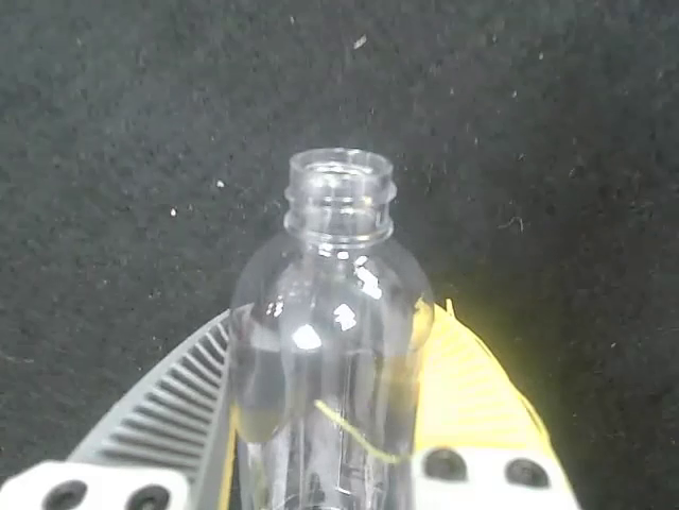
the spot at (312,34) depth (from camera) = 12.0 cm
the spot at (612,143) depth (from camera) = 12.4 cm
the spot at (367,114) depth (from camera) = 12.4 cm
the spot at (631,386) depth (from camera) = 14.1 cm
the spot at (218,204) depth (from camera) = 13.1 cm
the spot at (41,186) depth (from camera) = 13.2 cm
